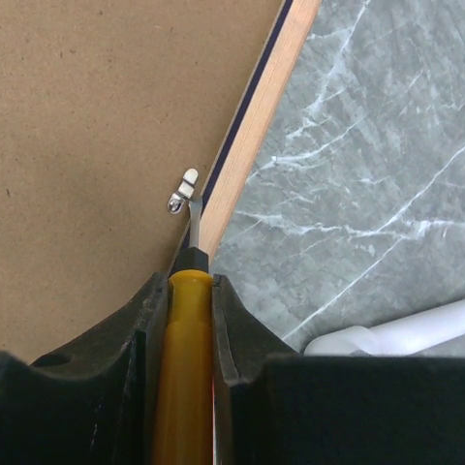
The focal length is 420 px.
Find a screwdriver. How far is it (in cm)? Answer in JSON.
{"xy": [182, 430], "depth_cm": 9.4}
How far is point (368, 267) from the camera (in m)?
0.291
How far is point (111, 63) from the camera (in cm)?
17.1
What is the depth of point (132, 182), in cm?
18.4
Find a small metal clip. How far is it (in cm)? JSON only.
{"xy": [182, 194], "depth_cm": 19.8}
